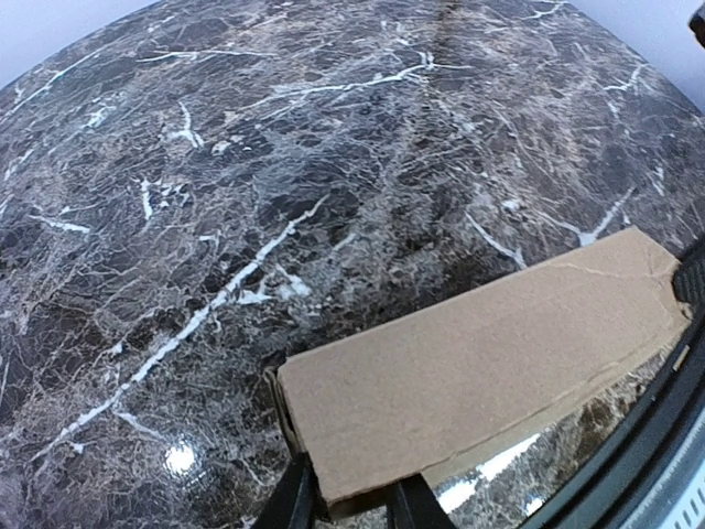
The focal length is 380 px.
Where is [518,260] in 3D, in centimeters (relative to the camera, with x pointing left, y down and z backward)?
(-11.7, -0.3, -23.6)

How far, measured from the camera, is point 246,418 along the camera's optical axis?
0.19 m

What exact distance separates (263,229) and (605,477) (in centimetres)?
27.7

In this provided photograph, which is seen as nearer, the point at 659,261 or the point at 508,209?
the point at 659,261

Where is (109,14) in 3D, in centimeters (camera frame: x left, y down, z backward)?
(35.2, -37.7, -40.4)

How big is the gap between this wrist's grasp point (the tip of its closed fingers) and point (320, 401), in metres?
0.02

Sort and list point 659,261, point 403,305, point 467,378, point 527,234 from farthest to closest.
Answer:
point 527,234
point 403,305
point 659,261
point 467,378

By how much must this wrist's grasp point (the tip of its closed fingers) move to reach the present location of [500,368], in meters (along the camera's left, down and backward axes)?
(-0.041, -0.026, -0.003)

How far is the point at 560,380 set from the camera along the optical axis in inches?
3.46

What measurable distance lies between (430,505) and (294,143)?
0.26 metres

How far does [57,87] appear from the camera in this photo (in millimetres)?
334

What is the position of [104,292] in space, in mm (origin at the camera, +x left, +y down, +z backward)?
(164, 18, -223)

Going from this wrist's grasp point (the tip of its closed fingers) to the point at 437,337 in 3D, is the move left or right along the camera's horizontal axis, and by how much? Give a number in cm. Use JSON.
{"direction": "right", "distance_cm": 2.6}

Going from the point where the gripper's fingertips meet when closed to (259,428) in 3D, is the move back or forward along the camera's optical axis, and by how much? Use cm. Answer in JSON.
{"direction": "forward", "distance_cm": 9.8}

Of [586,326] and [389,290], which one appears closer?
[586,326]

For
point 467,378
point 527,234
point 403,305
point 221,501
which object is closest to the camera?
point 467,378

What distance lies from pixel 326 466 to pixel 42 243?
29.9cm

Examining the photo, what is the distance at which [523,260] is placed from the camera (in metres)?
0.24

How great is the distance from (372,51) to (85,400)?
385 mm

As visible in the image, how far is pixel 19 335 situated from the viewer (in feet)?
0.68

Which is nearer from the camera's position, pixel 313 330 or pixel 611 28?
pixel 313 330

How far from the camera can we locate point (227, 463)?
0.595 ft

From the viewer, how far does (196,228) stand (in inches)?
9.64

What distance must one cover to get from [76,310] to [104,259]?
0.04 metres

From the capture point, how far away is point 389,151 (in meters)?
0.28

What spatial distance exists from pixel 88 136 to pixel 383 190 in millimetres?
283

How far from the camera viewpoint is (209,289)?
0.23 metres
